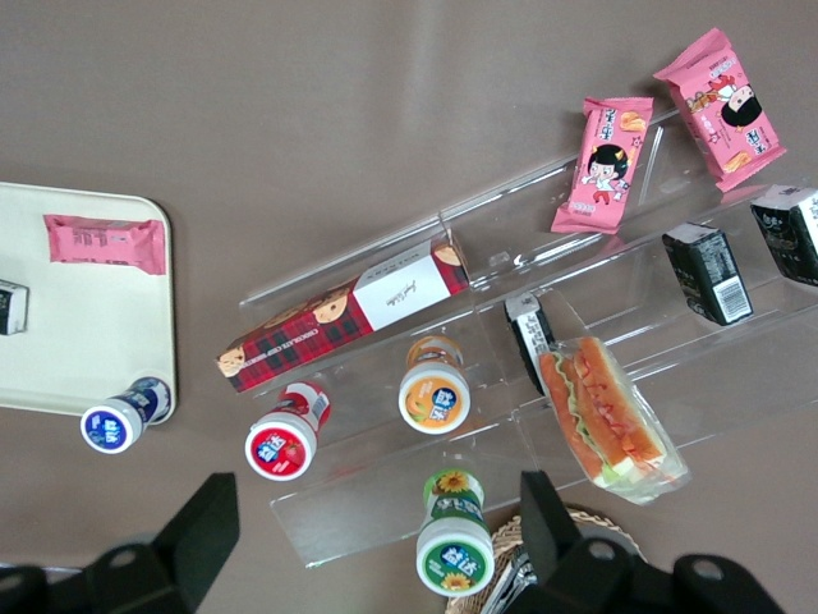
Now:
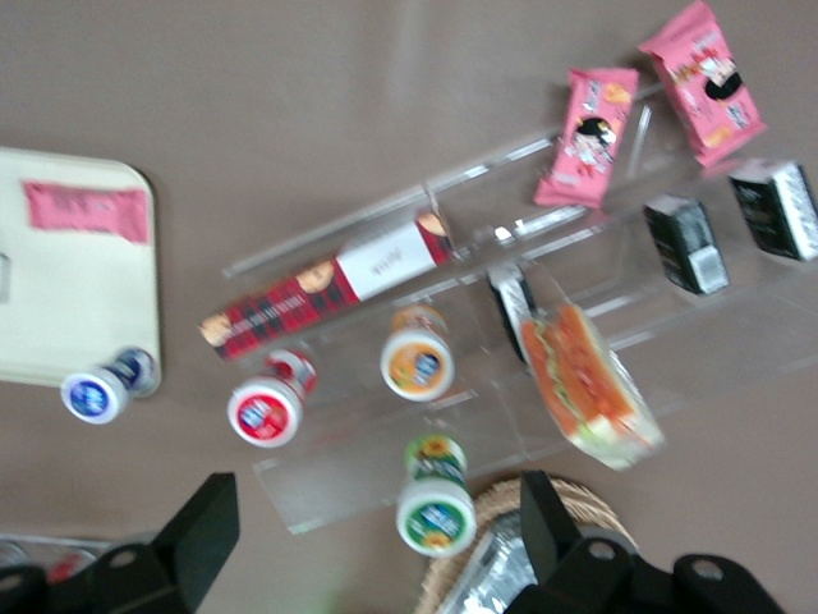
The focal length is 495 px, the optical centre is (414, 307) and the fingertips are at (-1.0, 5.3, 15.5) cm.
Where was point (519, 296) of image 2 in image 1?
[536, 327]
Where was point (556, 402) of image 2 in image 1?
[577, 438]
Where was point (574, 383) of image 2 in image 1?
[594, 418]
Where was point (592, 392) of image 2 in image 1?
[613, 428]
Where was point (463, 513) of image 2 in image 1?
[482, 553]
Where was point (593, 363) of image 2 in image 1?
[614, 398]
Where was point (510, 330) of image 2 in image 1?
[528, 362]
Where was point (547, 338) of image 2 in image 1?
[566, 371]
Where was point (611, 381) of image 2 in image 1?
[633, 417]
